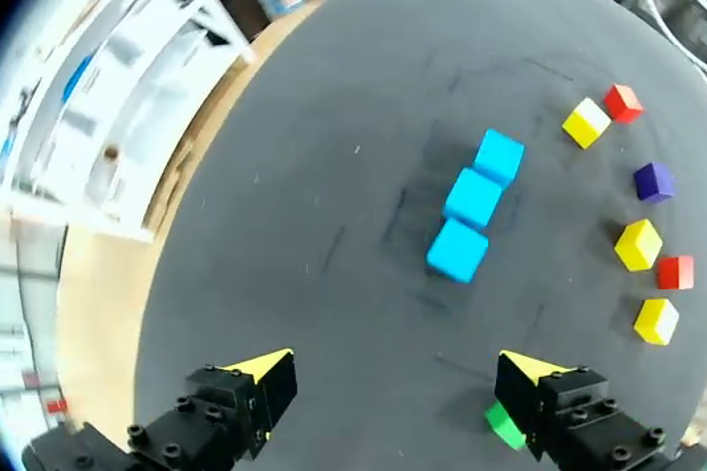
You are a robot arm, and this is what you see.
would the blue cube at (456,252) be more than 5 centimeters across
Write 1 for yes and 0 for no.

0

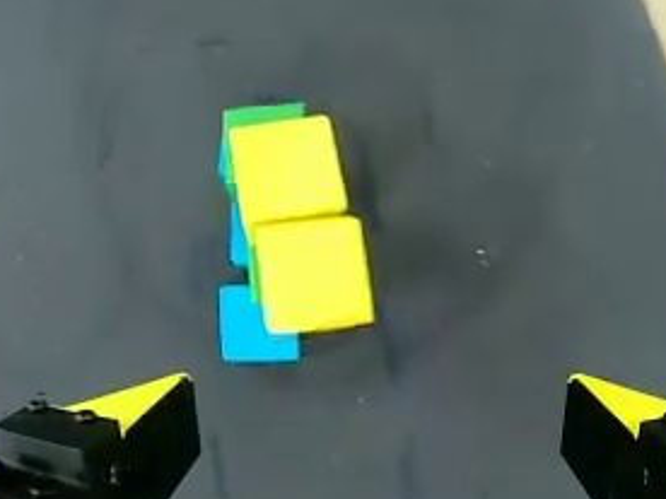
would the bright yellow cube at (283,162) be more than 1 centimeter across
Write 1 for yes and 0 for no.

1

